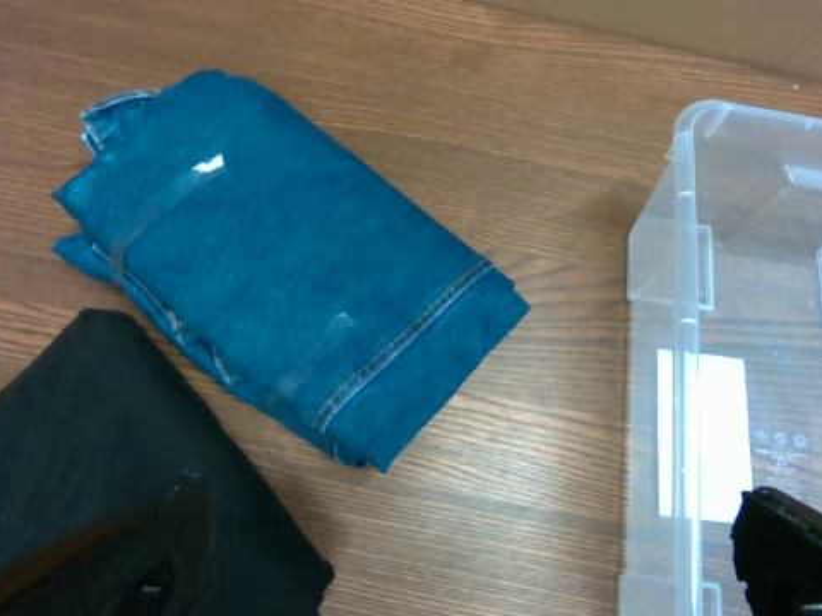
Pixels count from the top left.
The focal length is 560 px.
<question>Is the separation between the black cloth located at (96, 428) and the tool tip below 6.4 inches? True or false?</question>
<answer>False.</answer>
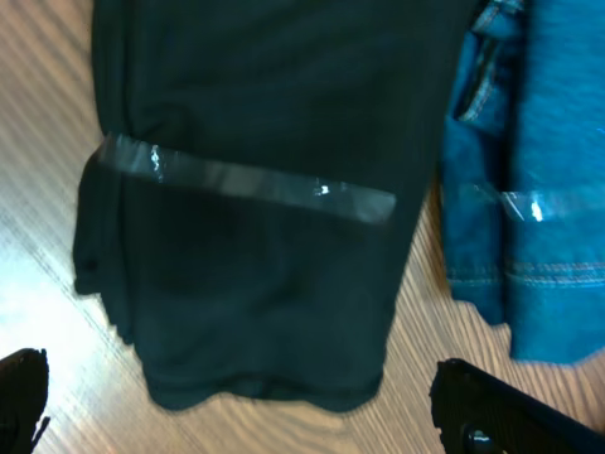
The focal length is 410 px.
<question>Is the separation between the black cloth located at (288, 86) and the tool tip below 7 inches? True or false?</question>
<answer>True.</answer>
